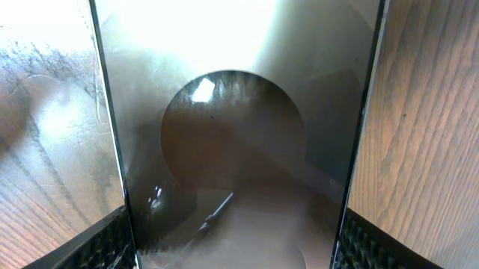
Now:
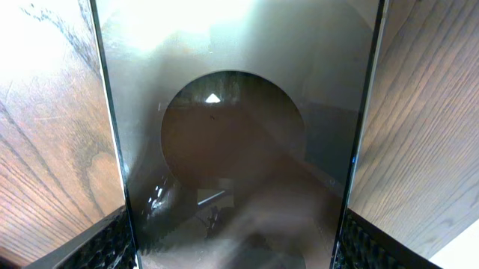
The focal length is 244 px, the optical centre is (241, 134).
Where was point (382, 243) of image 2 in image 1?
on the gripper
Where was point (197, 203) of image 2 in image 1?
moved
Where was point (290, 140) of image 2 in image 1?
moved
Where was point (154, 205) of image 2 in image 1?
moved
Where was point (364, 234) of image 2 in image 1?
on the gripper
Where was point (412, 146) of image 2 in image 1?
[437, 208]
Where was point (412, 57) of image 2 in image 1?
[410, 150]
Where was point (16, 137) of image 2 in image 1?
hidden
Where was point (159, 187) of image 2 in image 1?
moved
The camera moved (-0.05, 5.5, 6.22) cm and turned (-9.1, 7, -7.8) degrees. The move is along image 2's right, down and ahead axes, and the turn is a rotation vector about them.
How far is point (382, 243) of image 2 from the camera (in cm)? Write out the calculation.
Match in image 1: it moves with the camera, so can't triangulate
Depth: about 6.5 cm
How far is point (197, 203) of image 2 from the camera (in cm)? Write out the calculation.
Match in image 1: it moved, so can't triangulate
Depth: about 8.9 cm
